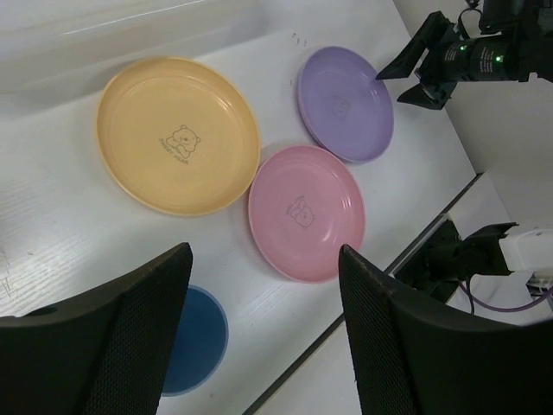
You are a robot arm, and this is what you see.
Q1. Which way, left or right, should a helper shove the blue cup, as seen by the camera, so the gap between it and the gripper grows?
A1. left

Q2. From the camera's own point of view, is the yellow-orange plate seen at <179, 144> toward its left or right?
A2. left

